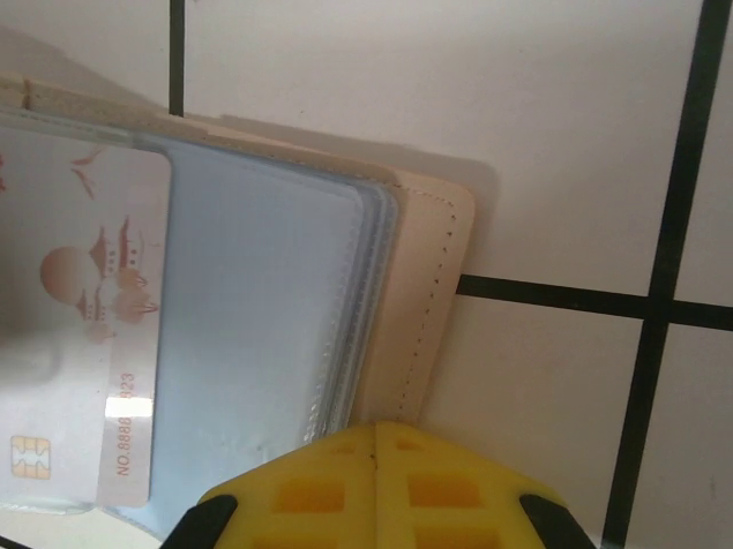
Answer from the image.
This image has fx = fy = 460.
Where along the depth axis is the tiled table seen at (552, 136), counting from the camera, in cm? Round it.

8 cm, roughly.

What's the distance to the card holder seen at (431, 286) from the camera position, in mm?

Depth: 86 mm.

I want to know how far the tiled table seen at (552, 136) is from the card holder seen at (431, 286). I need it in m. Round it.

That's roughly 0.03 m.

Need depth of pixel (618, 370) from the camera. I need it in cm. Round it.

Around 8 cm.

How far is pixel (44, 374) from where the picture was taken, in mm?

Depth: 101 mm.

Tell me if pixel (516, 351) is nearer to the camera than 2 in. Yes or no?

no

